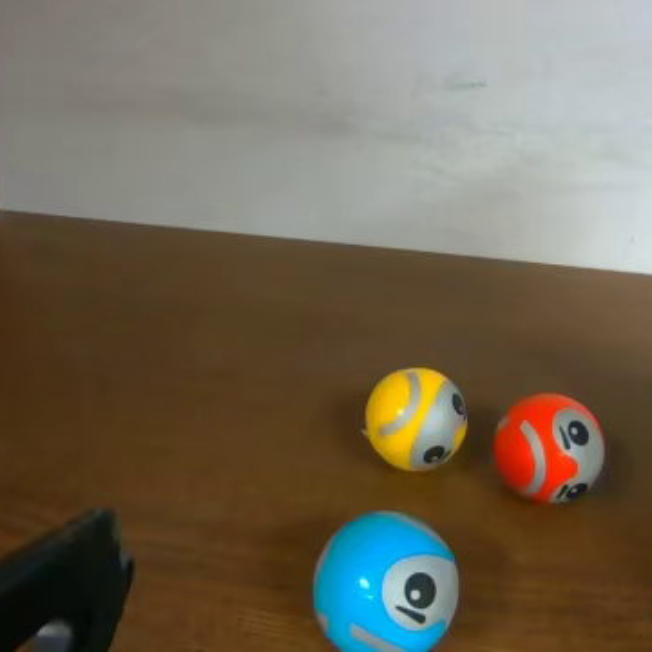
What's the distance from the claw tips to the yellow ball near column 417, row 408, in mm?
226 mm
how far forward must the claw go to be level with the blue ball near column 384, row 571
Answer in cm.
8.7 cm
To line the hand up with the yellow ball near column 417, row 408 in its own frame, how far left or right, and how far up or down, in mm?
Right by 2 mm, then down by 109 mm
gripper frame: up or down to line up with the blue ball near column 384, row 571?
Down
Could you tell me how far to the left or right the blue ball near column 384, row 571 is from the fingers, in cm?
Left by 1.0 cm
